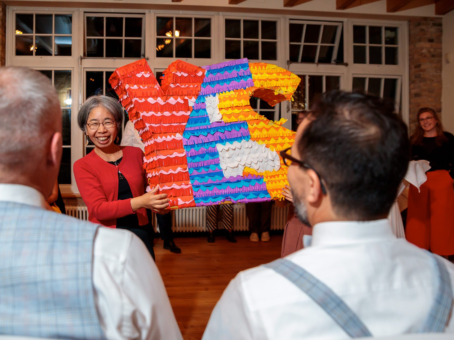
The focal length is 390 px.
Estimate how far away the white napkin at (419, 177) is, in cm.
321.5
